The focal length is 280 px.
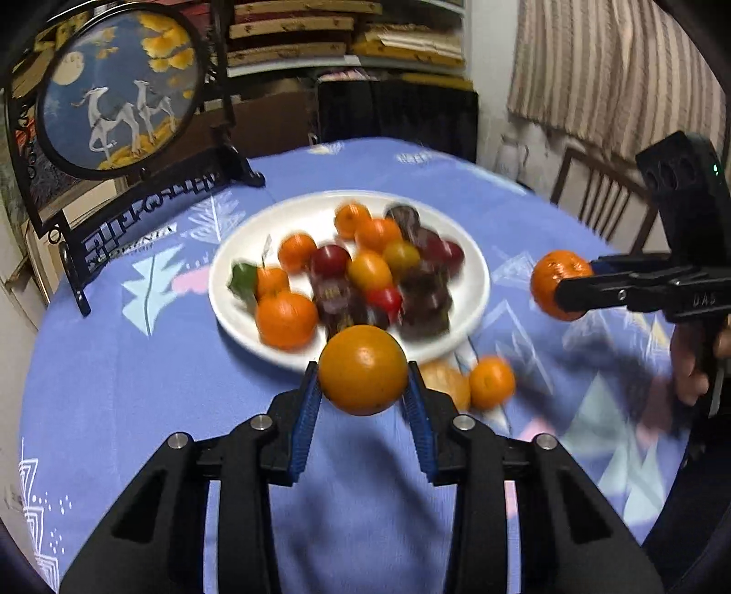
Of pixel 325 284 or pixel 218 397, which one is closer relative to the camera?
pixel 218 397

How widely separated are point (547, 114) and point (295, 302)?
1590mm

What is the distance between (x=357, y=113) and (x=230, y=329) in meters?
1.249

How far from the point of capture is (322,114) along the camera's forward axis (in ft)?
3.316

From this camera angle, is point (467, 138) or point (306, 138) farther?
point (467, 138)

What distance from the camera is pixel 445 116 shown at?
49.57 inches

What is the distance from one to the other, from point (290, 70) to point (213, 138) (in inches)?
36.43

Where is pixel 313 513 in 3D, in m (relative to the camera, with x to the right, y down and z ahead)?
(-0.029, 0.125, 0.129)

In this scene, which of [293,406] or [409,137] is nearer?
[293,406]

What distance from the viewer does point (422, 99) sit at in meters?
1.150

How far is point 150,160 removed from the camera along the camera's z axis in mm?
311

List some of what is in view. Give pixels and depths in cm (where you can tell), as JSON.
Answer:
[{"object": "wooden chair", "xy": [598, 202]}, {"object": "small mandarin", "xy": [490, 382], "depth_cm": 16.2}, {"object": "white plate", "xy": [476, 268], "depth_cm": 24.8}, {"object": "smooth orange fruit", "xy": [363, 368], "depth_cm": 10.0}, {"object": "black stand", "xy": [123, 92]}, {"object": "pale fruit", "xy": [445, 383], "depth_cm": 16.4}]

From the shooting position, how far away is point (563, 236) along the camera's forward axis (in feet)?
1.132

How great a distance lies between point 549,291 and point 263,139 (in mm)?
1249

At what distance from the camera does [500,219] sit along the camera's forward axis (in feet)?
1.222

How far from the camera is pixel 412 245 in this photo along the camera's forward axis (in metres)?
0.278

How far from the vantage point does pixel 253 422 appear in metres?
0.075

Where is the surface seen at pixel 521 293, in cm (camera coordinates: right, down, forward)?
(16.9, -0.8, 26.4)
